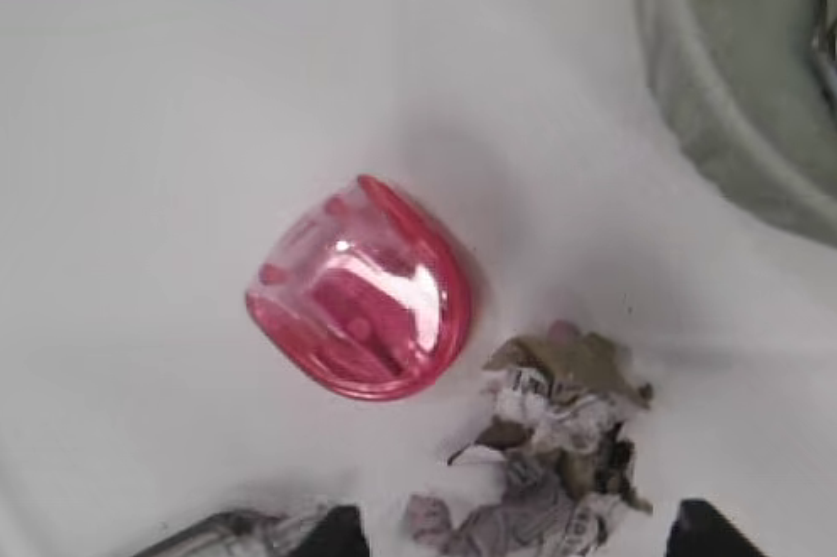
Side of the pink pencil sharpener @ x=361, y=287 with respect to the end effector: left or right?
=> left
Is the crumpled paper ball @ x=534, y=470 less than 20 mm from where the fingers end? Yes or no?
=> no
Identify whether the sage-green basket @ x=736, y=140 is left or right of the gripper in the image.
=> right
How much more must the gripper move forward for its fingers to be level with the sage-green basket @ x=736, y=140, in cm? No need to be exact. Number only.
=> 7
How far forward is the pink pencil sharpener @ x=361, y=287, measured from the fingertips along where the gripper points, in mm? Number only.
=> 51
